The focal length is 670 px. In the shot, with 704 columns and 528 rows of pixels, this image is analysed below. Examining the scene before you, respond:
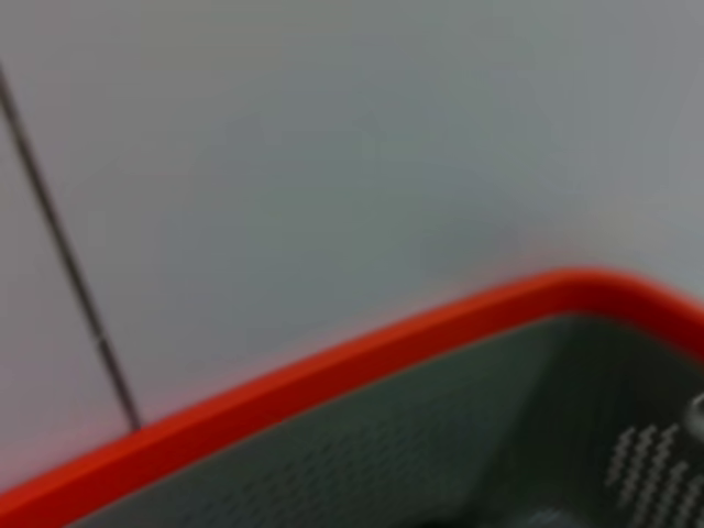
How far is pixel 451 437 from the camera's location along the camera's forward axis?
351 mm

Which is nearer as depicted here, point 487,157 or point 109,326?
point 109,326

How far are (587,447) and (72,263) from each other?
0.298m

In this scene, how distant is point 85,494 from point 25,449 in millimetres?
28

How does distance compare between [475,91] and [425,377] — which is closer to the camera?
[475,91]

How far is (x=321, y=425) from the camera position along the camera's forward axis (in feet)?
0.984

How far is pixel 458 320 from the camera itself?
0.306 m

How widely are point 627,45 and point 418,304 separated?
0.142 metres

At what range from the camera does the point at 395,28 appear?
0.763 ft

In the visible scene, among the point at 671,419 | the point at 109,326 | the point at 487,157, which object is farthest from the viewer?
the point at 671,419

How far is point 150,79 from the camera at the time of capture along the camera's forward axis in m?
0.204

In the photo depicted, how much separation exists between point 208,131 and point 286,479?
0.167 metres

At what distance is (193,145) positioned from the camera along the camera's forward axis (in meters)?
0.221

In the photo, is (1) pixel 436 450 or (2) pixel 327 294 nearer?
(2) pixel 327 294

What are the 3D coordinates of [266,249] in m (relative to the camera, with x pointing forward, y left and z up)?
(0.253, 0.029, 0.007)

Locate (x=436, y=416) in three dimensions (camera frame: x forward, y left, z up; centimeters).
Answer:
(33.5, -4.6, -7.4)

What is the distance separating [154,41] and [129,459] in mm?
154

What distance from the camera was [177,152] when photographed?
21.9 centimetres

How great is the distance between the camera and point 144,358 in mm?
251

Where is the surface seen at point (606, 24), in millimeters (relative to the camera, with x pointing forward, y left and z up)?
(275, -107, 99)

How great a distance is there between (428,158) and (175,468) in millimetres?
160

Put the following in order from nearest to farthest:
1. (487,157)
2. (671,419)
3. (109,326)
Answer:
(109,326) → (487,157) → (671,419)

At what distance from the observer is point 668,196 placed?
35.6 cm
